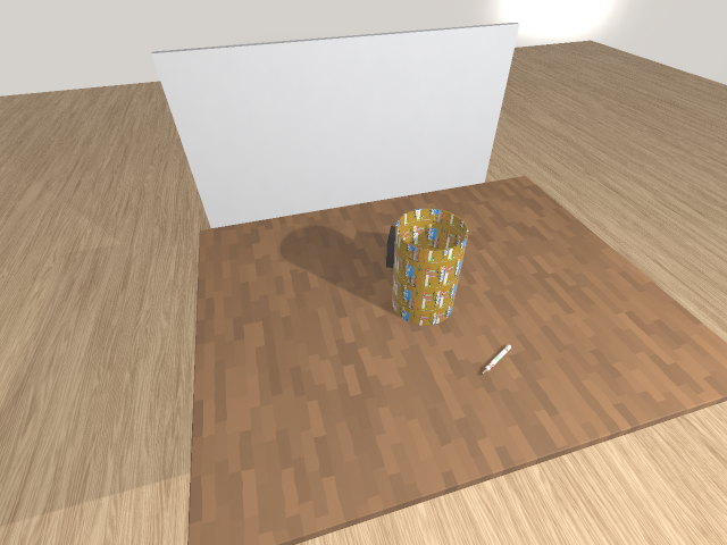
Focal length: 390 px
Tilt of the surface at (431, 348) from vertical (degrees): 90
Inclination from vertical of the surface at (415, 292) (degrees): 0
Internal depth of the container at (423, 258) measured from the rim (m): 0.196
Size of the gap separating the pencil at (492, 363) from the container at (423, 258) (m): 0.125
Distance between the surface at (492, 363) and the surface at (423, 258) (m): 0.240
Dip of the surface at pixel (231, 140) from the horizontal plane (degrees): 90
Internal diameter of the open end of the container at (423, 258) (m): 0.127
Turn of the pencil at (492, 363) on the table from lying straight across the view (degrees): 42
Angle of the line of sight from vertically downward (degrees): 47
